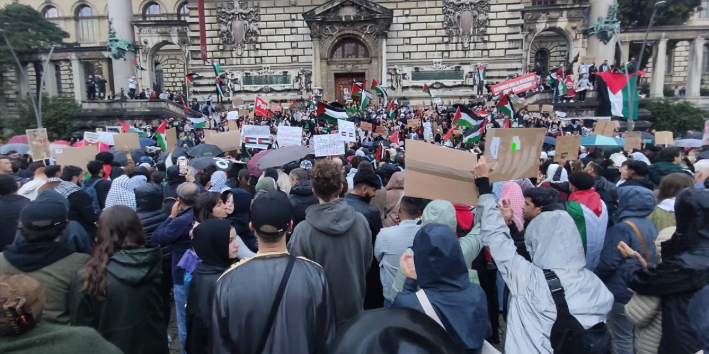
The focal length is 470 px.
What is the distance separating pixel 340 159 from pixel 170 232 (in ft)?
10.7

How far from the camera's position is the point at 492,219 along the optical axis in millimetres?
2934

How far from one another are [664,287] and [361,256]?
187cm

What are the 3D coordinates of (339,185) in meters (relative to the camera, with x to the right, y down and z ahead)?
(-0.11, 0.06, 3.43)

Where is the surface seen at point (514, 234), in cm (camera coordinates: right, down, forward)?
(141, 51, 412)

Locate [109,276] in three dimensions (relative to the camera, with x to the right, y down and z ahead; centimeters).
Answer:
(-144, 58, 272)

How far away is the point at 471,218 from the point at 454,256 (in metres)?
1.76

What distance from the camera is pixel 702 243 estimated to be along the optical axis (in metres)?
2.55

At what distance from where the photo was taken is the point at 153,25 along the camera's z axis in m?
29.9

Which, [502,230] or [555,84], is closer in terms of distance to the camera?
[502,230]

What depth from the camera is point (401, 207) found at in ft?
12.0

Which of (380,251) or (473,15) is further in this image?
(473,15)

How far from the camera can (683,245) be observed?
2613 mm

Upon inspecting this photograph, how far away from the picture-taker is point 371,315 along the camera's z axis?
180 cm

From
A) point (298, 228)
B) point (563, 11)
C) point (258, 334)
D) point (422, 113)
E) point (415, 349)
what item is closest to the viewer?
point (415, 349)

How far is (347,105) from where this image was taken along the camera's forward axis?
72.7ft

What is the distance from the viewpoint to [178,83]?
40.2 metres

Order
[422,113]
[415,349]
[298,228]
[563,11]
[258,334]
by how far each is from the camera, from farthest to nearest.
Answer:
1. [563,11]
2. [422,113]
3. [298,228]
4. [258,334]
5. [415,349]

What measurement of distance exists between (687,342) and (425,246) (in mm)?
1615

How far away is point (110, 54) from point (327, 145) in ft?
92.6

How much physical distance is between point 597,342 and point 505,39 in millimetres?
27162

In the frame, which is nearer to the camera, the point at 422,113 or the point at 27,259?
the point at 27,259

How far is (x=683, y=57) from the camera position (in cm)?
4100
